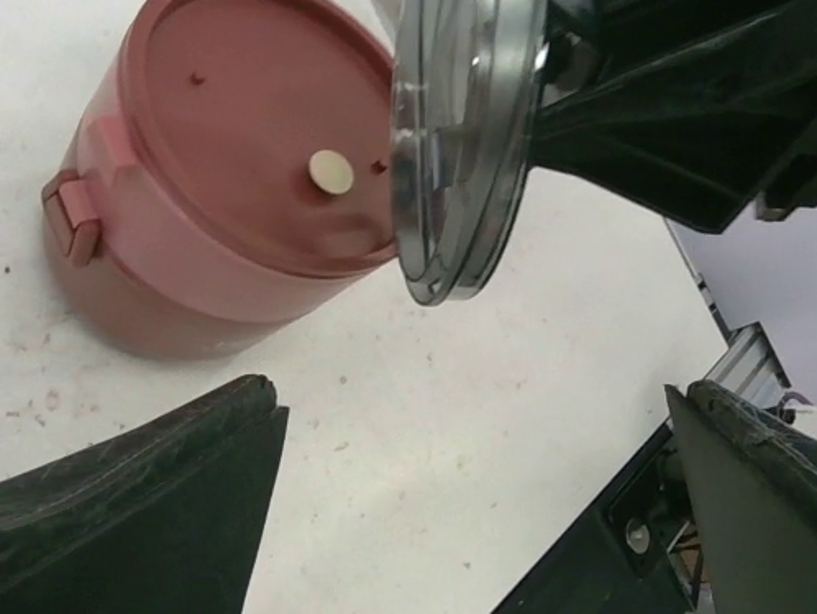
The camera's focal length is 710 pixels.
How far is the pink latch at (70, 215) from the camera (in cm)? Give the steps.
True span ≈ 3.6 cm
Edges: (55, 178), (90, 260)
Span in the image = √((90 - 55)² + (260 - 178)²) = 89 px
Depth = focal length × true span / span in the image = 710 × 3.6 / 89 = 28.7 cm
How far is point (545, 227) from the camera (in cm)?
67.6
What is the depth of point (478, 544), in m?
0.510
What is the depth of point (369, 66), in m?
0.356
